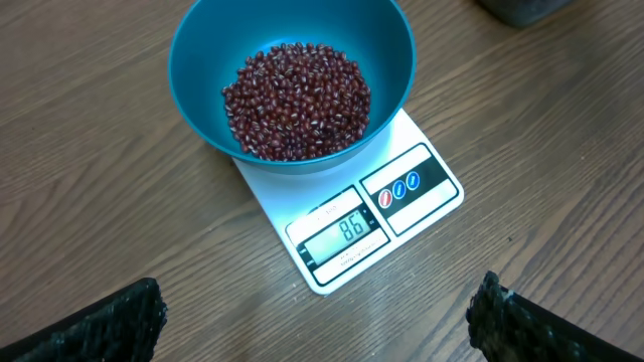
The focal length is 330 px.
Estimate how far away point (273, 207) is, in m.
0.27
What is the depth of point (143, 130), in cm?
31.7
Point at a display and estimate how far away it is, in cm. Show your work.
Location: (345, 231)
Edge pixels: (310, 255), (364, 219)
Span in pixels = sqrt((364 - 310)**2 + (255 - 219)**2) = 65 px
Physical span ~ 5.1 cm
Depth = focal length * physical span / span in pixels = 330 * 5.1 / 65 = 25.9 cm
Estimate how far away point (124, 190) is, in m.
0.30
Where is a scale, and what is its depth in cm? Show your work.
Location: (347, 211)
Edge pixels: (276, 229), (427, 139)
Span in pixels = sqrt((427 - 276)**2 + (229 - 139)**2) = 176 px
Physical span ~ 15.0 cm
Depth = focal length * physical span / span in pixels = 330 * 15.0 / 176 = 28.1 cm
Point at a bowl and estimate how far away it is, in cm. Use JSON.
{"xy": [228, 29], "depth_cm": 26.3}
